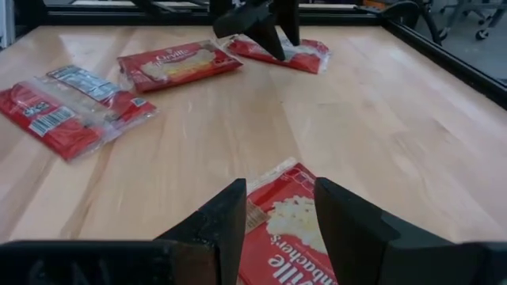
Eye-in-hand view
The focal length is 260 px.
In the wrist view, the vertical jog that puts the tool tip in line with the bag at pixel x=289, y=218 is 2.5 inches down.
Along the gripper's pointing direction, the bag at pixel x=289, y=218 lies ahead of the fingertips by 2.5 inches.
The left-right offset of the bag at pixel x=289, y=218 with respect to the end effector is 0.6 inches right.
